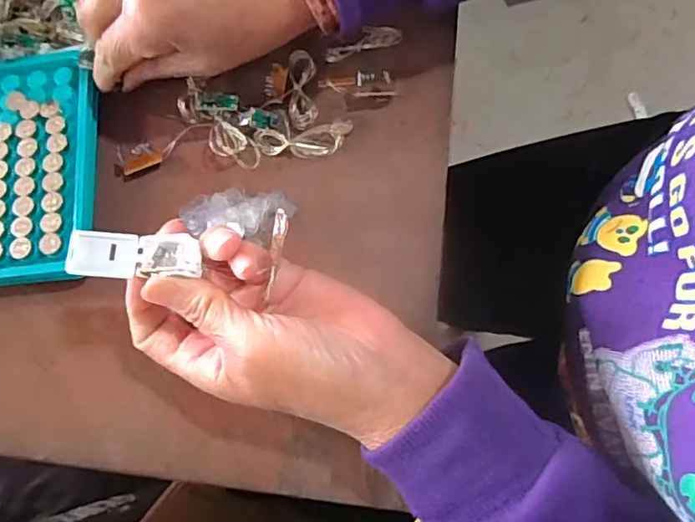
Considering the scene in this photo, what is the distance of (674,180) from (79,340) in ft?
1.002

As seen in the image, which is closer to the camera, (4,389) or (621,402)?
(621,402)

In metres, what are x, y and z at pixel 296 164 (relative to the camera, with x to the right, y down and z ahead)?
(-0.029, -0.054, 0.315)

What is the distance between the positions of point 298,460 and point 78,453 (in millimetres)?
111

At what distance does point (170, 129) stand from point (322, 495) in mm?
215

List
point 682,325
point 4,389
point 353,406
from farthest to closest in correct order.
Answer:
1. point 4,389
2. point 682,325
3. point 353,406

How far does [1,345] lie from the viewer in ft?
0.991

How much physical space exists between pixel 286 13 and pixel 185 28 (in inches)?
1.91

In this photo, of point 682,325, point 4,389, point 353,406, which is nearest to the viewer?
point 353,406

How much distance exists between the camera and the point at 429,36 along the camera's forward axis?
32.9cm

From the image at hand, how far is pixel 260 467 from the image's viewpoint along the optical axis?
10.88 inches

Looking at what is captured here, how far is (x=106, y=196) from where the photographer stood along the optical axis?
318mm

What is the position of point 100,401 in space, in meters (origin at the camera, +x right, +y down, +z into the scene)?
(-0.127, 0.072, 0.288)

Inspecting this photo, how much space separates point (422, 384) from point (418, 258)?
0.078m

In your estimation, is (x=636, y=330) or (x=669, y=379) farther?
(x=636, y=330)

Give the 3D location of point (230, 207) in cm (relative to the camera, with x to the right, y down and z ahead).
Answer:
(-6.3, -2.9, 30.6)

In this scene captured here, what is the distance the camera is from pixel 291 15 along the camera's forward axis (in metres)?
0.276

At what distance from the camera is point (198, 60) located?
28.9 cm

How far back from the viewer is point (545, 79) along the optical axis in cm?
106.6

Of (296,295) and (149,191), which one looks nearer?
(296,295)

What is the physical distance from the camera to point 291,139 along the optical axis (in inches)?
12.32

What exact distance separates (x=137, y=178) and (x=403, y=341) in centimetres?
17.8

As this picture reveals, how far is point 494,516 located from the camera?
23.1 centimetres
